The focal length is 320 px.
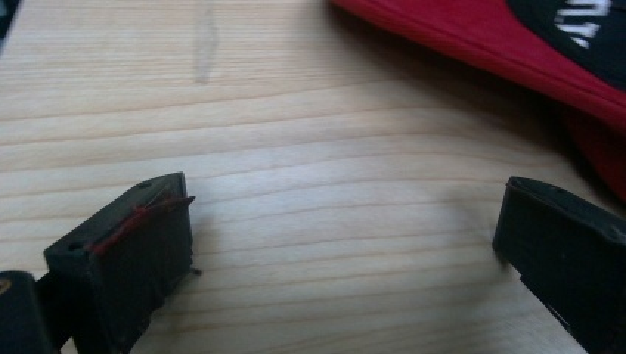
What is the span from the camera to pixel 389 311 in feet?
0.315

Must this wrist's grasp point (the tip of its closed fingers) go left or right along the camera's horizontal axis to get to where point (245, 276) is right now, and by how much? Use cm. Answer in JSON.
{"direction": "left", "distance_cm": 3.1}

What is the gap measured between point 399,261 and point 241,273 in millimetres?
50

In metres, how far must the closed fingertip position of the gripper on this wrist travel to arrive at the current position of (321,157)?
0.016

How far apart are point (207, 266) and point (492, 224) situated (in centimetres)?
9.6

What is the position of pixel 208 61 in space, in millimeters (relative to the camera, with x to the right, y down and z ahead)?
(-42, -47, 131)

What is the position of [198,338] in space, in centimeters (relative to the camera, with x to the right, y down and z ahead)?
(-3.2, 4.6, 9.1)

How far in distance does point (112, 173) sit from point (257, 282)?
0.061 meters

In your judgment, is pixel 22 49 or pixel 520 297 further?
pixel 22 49

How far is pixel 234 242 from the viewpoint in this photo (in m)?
0.101

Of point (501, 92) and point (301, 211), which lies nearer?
point (301, 211)

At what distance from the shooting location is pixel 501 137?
0.407 feet

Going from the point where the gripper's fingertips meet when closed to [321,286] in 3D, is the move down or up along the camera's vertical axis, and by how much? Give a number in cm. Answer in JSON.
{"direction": "down", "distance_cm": 2.7}

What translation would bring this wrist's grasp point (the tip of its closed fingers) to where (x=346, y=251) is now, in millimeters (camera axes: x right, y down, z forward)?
(0, 17, -10)

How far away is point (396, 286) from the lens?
9.9 centimetres

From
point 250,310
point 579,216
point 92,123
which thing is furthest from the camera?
point 92,123

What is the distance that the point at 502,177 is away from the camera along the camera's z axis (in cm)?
11.7

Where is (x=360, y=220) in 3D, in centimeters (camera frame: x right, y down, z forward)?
(1.7, 1.5, 10.7)

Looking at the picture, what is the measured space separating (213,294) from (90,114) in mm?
80

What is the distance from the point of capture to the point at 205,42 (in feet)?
0.443

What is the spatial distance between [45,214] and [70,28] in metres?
0.084

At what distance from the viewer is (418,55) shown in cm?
13.9

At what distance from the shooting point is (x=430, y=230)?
10.6 cm

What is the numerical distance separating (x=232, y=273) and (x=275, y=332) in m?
0.021

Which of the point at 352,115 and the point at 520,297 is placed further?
the point at 352,115

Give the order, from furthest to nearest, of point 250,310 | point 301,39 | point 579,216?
point 301,39, point 250,310, point 579,216

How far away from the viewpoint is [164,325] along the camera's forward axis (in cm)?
9.2
